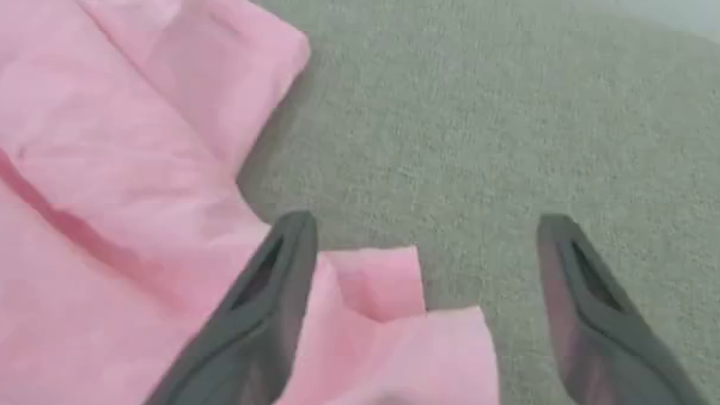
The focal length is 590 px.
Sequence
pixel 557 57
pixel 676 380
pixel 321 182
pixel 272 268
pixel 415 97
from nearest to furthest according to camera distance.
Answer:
pixel 676 380 < pixel 272 268 < pixel 321 182 < pixel 415 97 < pixel 557 57

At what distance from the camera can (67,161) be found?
0.19m

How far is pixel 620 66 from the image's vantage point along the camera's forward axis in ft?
1.05

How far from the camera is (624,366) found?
76 mm

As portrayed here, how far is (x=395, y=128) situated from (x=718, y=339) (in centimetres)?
16.6

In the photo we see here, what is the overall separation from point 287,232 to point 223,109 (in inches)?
5.60

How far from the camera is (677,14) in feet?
1.51

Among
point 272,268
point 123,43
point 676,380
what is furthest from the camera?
point 123,43

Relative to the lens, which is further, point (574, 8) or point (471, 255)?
point (574, 8)

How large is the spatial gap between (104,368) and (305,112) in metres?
0.13

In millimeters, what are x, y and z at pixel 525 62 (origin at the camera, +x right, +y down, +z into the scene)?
(88, -75, 305)

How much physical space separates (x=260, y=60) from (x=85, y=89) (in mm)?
76

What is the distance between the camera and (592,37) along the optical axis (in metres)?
0.33

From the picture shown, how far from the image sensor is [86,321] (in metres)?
0.18

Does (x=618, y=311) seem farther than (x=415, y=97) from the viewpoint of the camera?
No

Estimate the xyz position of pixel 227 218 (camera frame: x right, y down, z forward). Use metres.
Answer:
(-0.041, 0.005, 0.191)

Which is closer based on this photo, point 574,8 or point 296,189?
point 296,189

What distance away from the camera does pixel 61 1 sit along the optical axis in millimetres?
207

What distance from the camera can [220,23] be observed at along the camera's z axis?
0.817 feet

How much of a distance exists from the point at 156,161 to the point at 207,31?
72mm

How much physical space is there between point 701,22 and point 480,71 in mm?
287

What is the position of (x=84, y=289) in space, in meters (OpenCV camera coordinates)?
(-0.081, 0.026, 0.185)

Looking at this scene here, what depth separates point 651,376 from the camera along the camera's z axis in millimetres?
74
